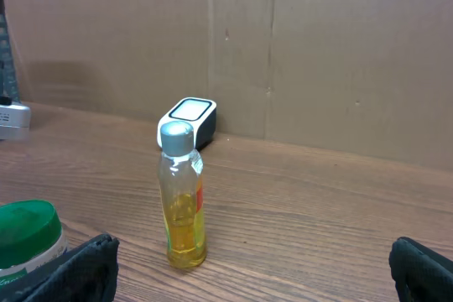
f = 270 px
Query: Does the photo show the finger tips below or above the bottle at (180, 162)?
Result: below
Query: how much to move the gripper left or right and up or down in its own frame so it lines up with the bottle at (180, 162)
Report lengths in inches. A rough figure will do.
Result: left: 3 inches and down: 2 inches
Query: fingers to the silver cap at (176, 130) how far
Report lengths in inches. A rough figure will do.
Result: about 7 inches
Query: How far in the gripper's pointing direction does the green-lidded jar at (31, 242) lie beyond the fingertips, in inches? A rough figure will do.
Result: about 4 inches
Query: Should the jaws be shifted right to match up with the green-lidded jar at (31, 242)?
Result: no
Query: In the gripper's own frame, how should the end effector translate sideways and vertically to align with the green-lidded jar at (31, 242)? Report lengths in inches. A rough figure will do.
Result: left: 8 inches and down: 4 inches
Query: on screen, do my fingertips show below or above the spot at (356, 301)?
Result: above
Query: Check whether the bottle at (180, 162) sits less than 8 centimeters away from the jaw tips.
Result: no
